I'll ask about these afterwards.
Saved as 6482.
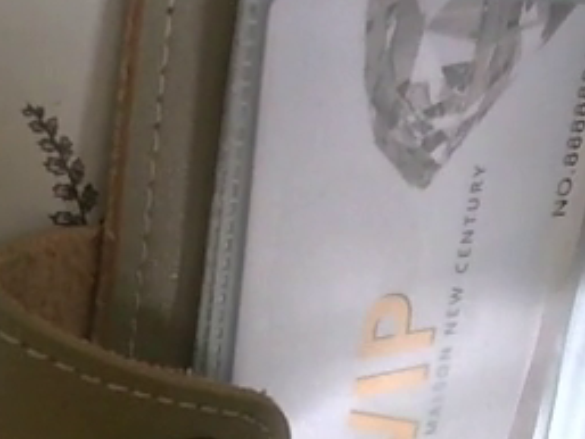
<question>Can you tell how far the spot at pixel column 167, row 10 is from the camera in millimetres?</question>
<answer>90</answer>
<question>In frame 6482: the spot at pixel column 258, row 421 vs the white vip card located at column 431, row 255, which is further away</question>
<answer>white vip card located at column 431, row 255</answer>
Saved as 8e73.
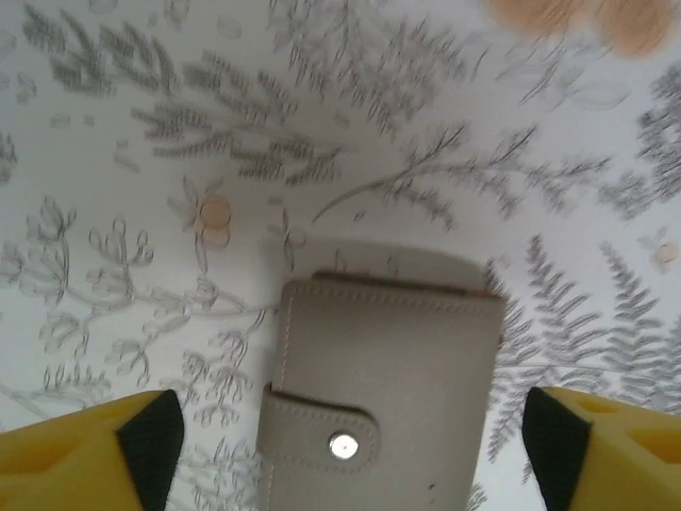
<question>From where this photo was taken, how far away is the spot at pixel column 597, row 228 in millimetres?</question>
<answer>159</answer>
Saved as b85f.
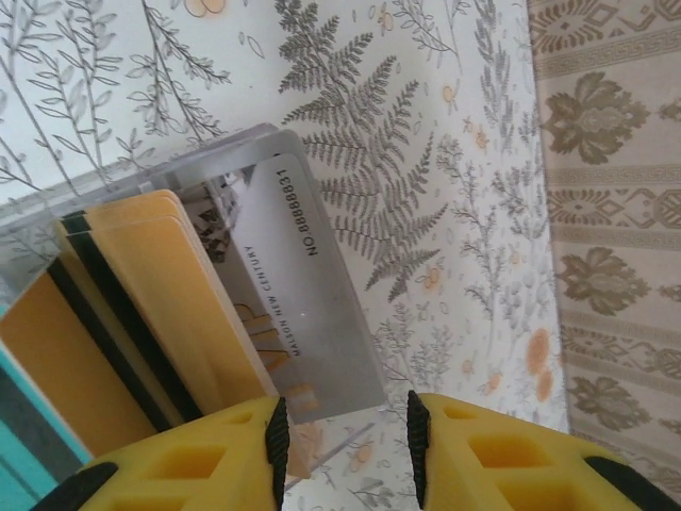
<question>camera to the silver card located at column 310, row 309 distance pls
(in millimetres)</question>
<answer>121</answer>
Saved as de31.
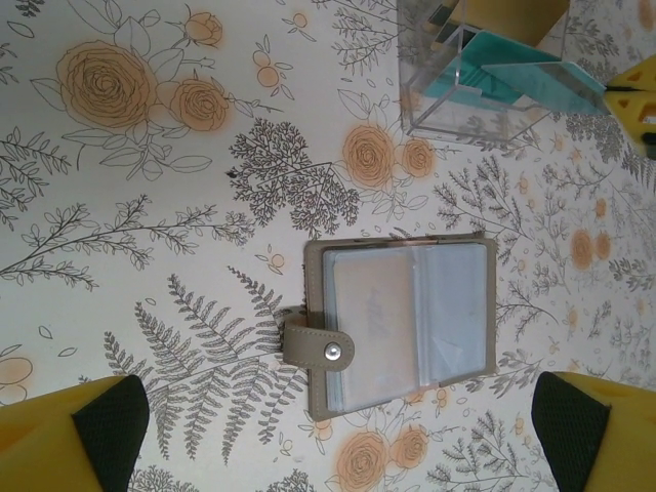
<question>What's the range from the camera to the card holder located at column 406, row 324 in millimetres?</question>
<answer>258</answer>
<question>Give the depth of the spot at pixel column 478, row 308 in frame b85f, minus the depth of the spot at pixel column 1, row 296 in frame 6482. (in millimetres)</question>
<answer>203</answer>
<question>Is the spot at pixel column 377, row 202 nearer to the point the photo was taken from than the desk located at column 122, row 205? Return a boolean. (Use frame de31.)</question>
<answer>false</answer>
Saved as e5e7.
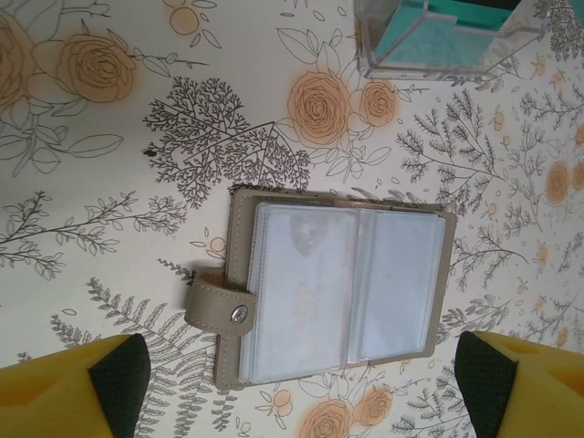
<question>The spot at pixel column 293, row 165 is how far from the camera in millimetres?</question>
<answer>190</answer>
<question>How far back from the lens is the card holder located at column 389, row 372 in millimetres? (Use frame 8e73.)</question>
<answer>133</answer>
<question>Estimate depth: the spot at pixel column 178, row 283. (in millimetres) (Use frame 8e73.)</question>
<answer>146</answer>
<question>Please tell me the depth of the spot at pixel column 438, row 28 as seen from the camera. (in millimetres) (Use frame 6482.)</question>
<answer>104</answer>
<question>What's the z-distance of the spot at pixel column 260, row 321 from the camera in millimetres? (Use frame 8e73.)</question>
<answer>151</answer>
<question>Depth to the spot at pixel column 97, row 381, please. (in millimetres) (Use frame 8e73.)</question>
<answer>148</answer>
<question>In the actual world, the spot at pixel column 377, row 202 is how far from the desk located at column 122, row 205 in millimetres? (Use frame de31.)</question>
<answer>148</answer>
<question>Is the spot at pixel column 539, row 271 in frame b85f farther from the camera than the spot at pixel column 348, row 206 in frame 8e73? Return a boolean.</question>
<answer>true</answer>
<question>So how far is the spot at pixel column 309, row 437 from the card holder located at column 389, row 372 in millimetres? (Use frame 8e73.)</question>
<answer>34</answer>
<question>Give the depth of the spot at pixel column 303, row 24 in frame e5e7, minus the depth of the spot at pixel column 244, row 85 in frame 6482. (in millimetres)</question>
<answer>90</answer>
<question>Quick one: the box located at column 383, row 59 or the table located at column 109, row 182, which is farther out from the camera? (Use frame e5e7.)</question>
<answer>box</answer>
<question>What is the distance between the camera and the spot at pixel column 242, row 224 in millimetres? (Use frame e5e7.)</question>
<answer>176</answer>
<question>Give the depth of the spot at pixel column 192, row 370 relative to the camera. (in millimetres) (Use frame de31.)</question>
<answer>199</answer>
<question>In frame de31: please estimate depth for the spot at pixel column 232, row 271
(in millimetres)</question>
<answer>210</answer>
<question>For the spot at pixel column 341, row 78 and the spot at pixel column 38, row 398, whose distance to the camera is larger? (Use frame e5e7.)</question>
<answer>spot at pixel column 341, row 78</answer>
